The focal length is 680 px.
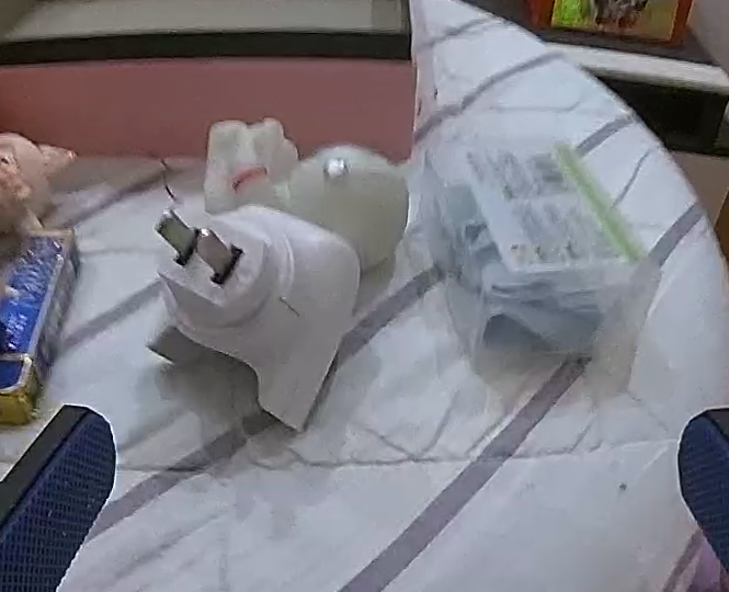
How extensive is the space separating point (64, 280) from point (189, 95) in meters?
0.101

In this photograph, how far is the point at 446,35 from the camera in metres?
0.398

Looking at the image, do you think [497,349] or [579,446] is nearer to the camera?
[579,446]

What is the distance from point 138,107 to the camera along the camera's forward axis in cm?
28.1

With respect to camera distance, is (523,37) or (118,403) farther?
(523,37)

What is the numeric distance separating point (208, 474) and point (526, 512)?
0.086 meters

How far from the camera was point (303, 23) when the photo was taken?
0.408 m

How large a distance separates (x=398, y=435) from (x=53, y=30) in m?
0.379

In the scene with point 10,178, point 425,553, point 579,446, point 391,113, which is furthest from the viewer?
point 391,113

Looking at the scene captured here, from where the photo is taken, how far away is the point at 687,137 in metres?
1.173

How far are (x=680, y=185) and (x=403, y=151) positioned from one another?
0.433ft

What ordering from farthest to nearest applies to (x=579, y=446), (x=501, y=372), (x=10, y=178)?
(x=10, y=178) > (x=501, y=372) > (x=579, y=446)

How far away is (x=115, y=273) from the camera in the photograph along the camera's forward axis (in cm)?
23.9

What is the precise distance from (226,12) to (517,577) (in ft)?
1.284

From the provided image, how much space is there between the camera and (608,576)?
0.158 meters

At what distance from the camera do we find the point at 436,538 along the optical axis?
166mm

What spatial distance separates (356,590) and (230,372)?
0.080 metres

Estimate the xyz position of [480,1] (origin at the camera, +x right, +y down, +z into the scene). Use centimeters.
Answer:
(24.4, -61.8, 131.8)

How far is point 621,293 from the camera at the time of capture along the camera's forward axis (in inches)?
7.78

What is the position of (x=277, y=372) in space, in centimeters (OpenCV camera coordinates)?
(-2.3, 2.1, 18.1)

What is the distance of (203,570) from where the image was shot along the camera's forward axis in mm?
157

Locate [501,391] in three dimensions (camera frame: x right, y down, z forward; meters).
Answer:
(0.041, 0.029, 0.201)

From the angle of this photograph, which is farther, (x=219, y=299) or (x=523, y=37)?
(x=523, y=37)
